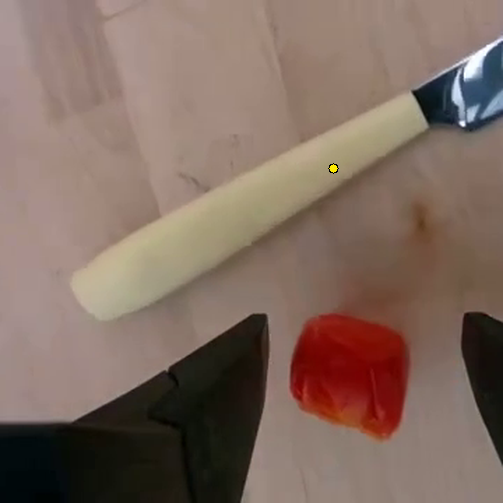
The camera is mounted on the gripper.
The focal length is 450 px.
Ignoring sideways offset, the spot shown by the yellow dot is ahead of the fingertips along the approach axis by 1.7 cm.
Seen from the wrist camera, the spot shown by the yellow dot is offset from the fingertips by 0.7 cm to the left.
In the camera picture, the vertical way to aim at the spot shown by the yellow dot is up.
